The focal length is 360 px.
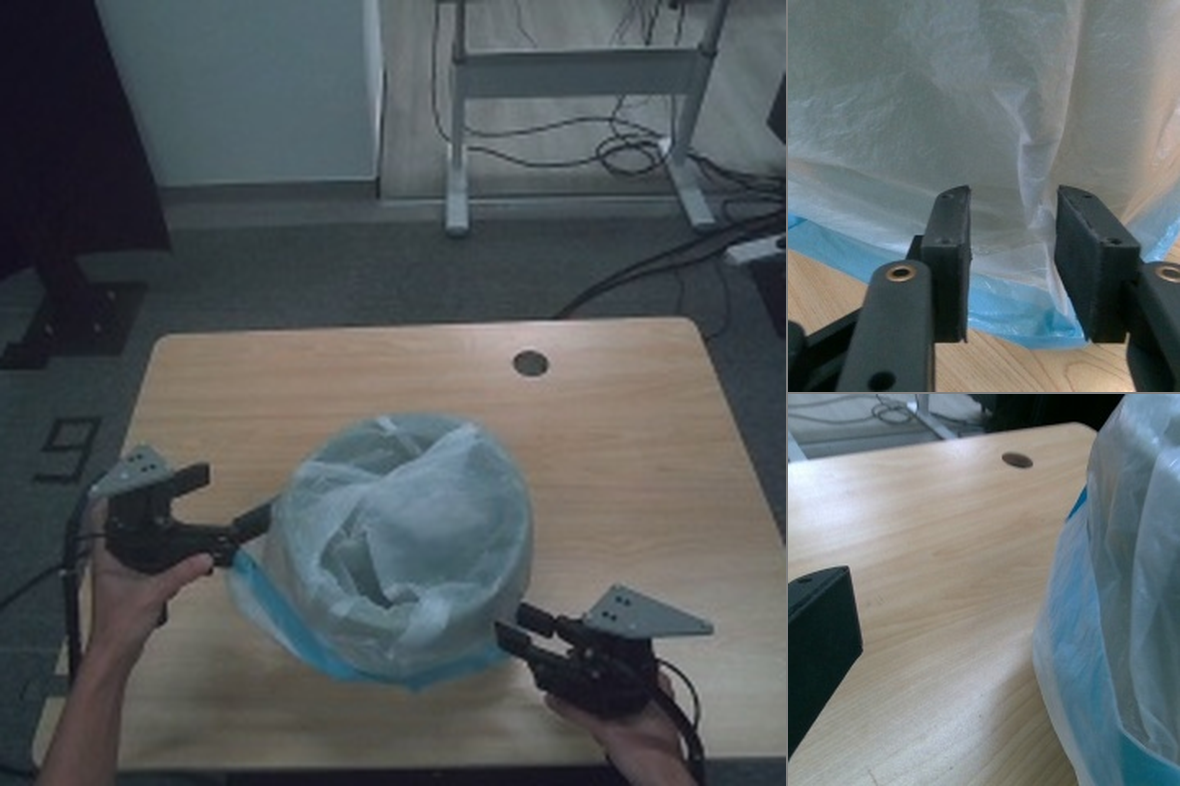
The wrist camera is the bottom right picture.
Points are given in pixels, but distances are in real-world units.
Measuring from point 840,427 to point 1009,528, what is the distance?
1.739m

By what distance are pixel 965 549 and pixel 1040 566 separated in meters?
0.081

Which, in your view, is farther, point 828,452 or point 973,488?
point 828,452

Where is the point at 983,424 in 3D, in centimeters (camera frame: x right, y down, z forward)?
(-0.1, -99.5, 212.9)

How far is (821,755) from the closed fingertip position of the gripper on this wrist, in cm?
19.0

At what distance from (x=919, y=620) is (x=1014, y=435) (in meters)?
0.426

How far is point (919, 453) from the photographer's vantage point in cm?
50.0

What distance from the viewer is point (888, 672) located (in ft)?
0.868

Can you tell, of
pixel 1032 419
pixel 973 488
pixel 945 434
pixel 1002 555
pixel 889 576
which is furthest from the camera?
pixel 945 434

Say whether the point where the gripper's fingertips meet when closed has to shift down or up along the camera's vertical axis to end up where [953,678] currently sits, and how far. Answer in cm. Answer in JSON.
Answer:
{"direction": "down", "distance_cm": 7.1}

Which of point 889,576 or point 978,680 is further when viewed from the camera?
point 889,576

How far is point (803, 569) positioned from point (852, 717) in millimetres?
149

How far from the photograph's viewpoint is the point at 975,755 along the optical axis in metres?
0.232

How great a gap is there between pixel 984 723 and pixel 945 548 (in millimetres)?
187

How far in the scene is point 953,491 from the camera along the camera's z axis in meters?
0.447

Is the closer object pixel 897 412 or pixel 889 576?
pixel 889 576

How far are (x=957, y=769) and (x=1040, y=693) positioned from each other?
0.268ft

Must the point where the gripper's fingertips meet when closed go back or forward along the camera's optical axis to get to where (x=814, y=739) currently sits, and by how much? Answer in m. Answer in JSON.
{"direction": "forward", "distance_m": 0.120}

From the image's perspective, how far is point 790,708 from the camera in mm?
69

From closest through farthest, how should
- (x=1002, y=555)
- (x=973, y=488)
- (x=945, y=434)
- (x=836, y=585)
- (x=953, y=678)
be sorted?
(x=836, y=585), (x=953, y=678), (x=1002, y=555), (x=973, y=488), (x=945, y=434)

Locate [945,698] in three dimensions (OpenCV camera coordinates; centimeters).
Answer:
(-2.7, 7.8, 25.7)

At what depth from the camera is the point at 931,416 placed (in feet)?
6.670

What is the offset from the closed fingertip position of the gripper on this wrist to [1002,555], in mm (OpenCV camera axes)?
(7, -33, 271)

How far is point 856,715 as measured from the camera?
9.45 inches

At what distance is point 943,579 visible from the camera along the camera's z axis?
339 mm

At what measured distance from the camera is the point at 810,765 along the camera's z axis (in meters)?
0.216

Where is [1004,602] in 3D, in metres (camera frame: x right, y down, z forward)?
(0.020, 0.011, 0.330)
